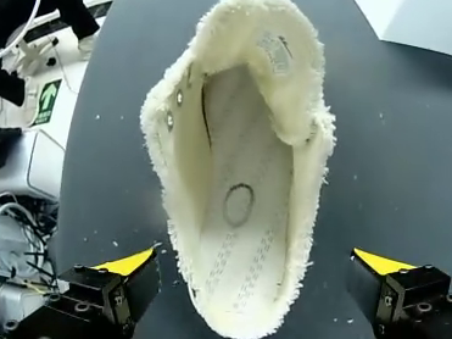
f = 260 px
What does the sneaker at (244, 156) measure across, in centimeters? 8.1 cm.
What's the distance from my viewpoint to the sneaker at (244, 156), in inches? 8.0 in.
